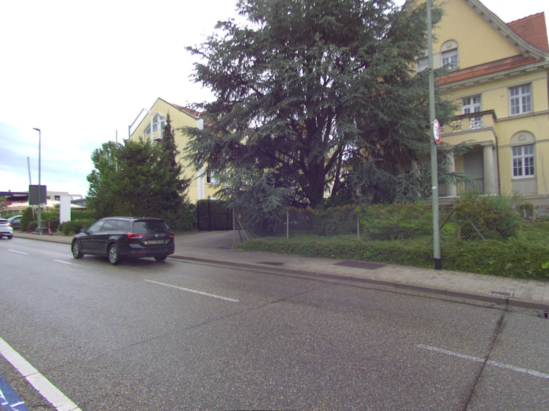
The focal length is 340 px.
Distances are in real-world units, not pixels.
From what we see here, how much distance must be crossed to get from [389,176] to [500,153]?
10.3 metres

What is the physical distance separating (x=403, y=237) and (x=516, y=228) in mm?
3054

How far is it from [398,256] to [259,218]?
23.5ft

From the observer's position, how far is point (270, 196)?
1312 cm

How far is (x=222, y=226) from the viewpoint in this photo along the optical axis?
81.6 ft

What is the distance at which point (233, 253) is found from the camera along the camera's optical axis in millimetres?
12892

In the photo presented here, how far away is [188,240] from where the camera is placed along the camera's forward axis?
10.1 meters

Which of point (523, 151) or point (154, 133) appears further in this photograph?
point (154, 133)

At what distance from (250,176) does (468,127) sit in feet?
43.4

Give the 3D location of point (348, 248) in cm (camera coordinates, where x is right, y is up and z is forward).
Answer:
(224, -127, 1050)

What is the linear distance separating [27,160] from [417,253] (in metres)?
35.7

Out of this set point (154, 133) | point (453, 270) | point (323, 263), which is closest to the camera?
point (453, 270)

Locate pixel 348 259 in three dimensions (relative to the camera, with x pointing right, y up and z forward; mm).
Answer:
(2223, -1580, 10414)

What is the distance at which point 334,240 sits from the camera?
11930mm

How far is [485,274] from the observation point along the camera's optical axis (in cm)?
810

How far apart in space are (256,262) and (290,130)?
449 centimetres

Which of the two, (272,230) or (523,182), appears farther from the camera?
(523,182)

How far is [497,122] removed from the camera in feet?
64.9

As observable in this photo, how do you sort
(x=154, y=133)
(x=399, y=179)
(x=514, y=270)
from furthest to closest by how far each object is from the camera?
1. (x=154, y=133)
2. (x=399, y=179)
3. (x=514, y=270)

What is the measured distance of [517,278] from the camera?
777 centimetres

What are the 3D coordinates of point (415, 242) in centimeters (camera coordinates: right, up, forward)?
(413, -106, 1024)

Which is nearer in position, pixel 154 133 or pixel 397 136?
pixel 397 136

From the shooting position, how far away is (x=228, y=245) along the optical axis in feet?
49.7
